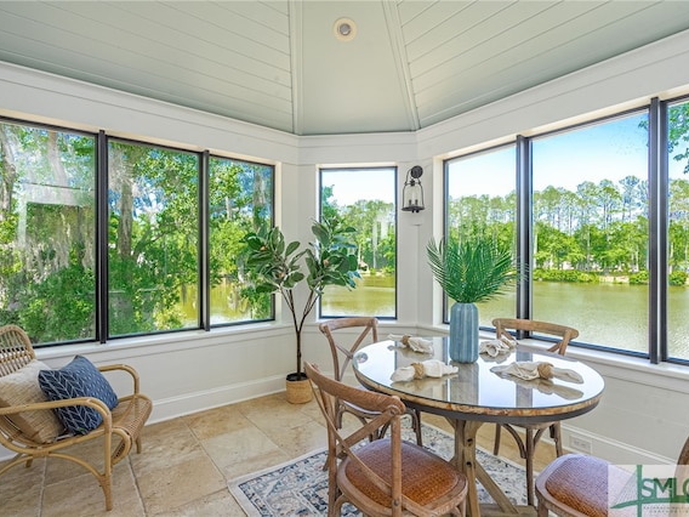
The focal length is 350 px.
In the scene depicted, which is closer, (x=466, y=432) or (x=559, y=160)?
(x=466, y=432)

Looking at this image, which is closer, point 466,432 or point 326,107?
point 466,432

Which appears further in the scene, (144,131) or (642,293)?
(144,131)

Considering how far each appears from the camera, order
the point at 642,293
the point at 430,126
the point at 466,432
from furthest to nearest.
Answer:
the point at 430,126 > the point at 642,293 > the point at 466,432

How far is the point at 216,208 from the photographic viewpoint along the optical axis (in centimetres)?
369

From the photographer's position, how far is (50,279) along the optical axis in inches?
112

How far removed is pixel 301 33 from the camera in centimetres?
312

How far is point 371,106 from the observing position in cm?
369

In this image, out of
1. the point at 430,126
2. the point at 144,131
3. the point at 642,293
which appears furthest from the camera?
the point at 430,126

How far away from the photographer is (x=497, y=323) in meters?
2.74

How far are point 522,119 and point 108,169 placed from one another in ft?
11.9

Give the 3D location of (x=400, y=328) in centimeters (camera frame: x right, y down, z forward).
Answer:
(62, 77, 390)

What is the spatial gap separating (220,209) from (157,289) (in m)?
1.00

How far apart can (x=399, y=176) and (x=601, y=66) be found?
1940 millimetres

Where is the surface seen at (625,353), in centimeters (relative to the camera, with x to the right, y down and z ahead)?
(205, 69, 258)

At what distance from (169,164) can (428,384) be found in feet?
10.3

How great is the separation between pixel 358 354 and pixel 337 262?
4.66 ft

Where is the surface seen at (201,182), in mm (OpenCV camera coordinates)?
(-1451, -772, 3601)

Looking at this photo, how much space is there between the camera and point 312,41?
3197 mm

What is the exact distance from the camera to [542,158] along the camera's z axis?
309 centimetres

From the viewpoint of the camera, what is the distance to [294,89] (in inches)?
140

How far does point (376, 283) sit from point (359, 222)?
73 cm

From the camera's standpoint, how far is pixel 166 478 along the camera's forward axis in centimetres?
231
